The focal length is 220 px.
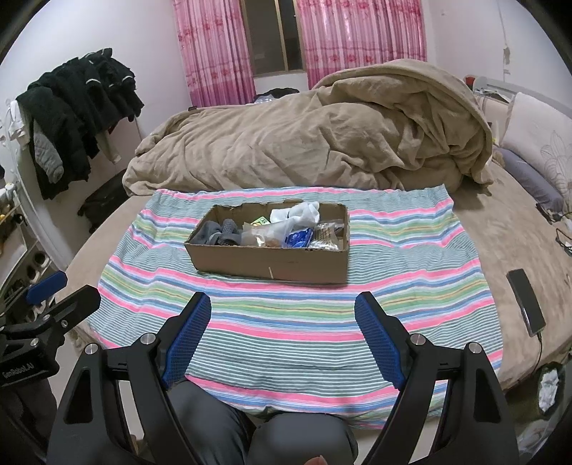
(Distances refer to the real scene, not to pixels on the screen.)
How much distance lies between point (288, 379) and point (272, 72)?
3074mm

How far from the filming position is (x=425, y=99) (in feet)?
1.16

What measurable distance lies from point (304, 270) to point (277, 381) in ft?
0.52

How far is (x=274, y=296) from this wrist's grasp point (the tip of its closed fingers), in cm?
19.7

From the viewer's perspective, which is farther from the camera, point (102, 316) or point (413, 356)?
point (102, 316)

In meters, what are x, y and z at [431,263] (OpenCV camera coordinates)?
(0.260, 0.051, 0.321)

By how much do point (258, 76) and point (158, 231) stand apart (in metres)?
2.72

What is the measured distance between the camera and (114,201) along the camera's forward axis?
1223 mm

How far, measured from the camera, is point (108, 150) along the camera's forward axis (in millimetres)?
1212

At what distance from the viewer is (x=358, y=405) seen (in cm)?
19.4

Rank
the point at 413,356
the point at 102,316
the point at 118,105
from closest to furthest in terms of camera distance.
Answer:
the point at 413,356
the point at 102,316
the point at 118,105

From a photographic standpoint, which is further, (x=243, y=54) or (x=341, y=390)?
(x=243, y=54)

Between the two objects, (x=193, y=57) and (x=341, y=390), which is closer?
(x=341, y=390)

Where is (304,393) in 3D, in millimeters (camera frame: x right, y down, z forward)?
(27, 197, 220)

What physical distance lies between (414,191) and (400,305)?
0.31m

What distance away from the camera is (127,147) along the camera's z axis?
1.51 metres

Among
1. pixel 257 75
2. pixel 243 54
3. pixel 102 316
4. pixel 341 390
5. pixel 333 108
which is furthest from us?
pixel 257 75

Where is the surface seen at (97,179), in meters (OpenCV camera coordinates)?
(-1.560, -0.469, 1.318)

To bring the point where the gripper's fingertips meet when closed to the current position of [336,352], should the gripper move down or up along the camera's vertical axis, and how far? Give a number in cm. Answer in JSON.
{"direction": "down", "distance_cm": 11.3}

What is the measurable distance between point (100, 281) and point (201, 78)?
2.98 metres

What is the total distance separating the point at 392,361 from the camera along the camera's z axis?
0.215ft

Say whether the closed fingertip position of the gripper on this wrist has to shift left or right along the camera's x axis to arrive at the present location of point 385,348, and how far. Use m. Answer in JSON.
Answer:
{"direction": "right", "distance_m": 0.041}

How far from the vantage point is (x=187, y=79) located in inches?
89.51

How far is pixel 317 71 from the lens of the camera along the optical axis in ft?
6.92

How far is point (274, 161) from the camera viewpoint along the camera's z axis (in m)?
0.54

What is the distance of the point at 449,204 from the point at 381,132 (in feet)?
0.75

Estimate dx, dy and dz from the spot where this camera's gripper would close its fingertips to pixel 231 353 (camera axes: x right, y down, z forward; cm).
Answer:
(-6.7, 11.7, 12.2)
